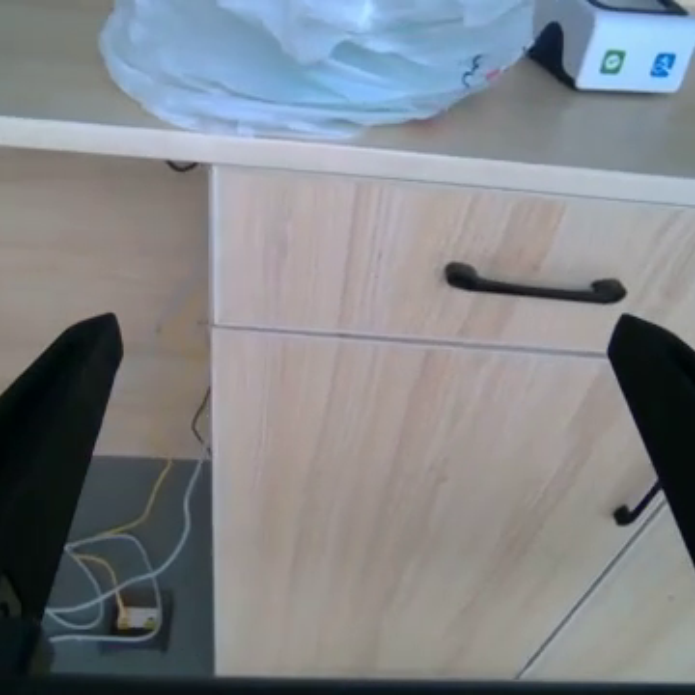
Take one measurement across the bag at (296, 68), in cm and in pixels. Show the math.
True size ≈ 22.3 cm
Opposite edges: (109, 68), (504, 68)
Size in pixels = 504 - 109 = 395 px
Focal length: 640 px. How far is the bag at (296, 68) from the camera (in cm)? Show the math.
Depth = focal length · true size / size in pixels = 640 · 22.3 / 395 = 36.1 cm
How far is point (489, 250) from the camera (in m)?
0.404
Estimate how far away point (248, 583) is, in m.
0.725
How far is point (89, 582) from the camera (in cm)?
110.9
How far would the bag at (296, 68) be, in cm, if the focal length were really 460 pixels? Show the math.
Depth = focal length · true size / size in pixels = 460 · 22.3 / 395 = 26.0 cm
